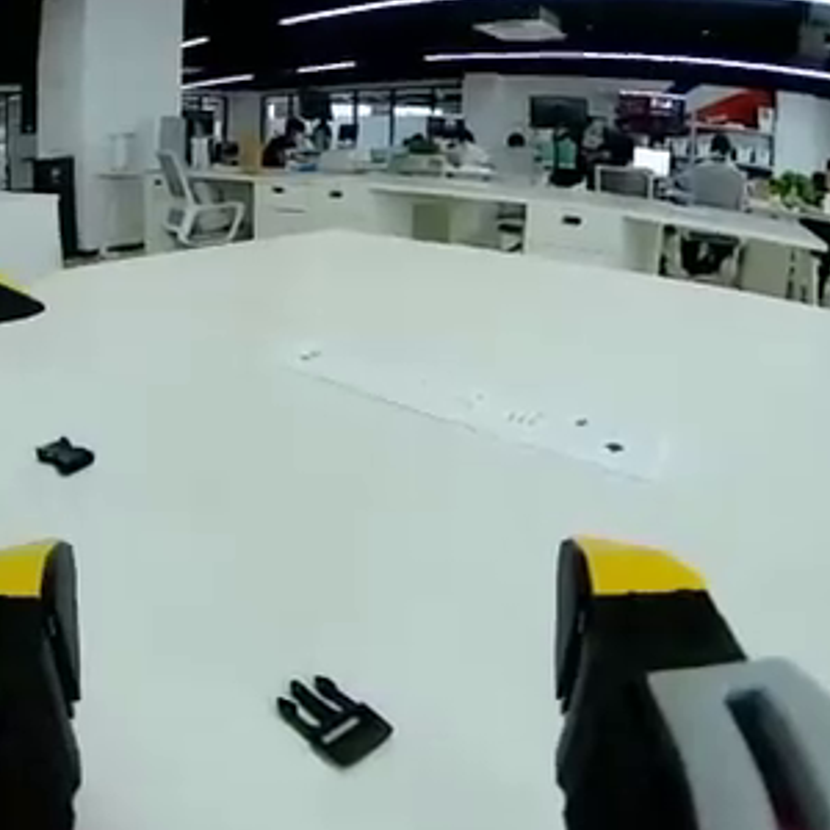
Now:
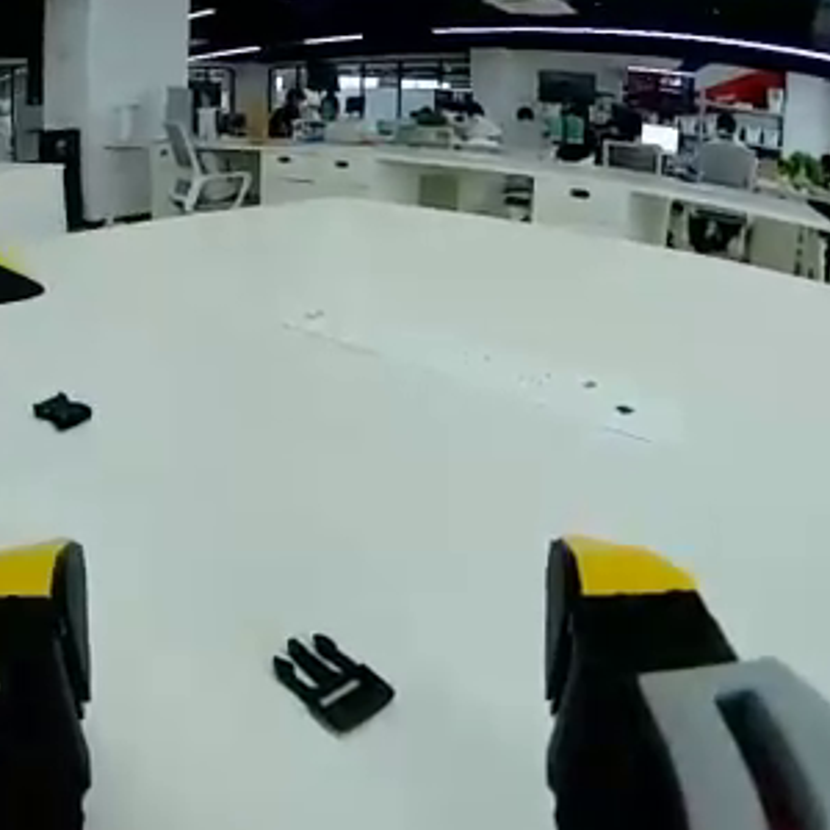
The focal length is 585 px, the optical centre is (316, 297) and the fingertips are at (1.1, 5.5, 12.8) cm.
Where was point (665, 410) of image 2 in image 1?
[657, 444]
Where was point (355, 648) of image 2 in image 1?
[353, 689]
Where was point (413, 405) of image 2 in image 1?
[407, 446]
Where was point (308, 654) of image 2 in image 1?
[310, 694]
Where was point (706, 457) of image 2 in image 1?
[697, 491]
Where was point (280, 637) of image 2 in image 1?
[282, 679]
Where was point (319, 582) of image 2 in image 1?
[317, 624]
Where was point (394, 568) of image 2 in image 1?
[390, 610]
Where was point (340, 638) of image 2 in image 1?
[339, 680]
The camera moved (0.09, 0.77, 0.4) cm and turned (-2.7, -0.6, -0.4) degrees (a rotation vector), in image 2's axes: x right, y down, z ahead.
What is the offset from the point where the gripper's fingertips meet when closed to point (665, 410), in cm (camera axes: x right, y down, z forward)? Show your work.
Same point in image 1: (657, 444)
Lens distortion: too large to triangulate
Estimated depth ~ 30.2 cm
Right of the camera ~ 21.0 cm
Down from the camera ~ 6.9 cm
From the fingertips = (right, down, depth) - fingertips = (21.0, 6.9, 30.2) - (1.1, 5.5, 12.8) = (19.9, 1.4, 17.4) cm
If I closed now, would that point be between the fingertips? no
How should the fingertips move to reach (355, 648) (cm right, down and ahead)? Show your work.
Same point in image 1: (353, 689)
Lens distortion: too large to triangulate
Estimated depth ~ 15.4 cm
Right of the camera ~ 1.2 cm
Down from the camera ~ 10.7 cm
From the fingertips = (right, down, depth) - fingertips = (1.2, 10.7, 15.4) - (1.1, 5.5, 12.8) = (0.1, 5.2, 2.6) cm
If I closed now, would that point be between the fingertips? no
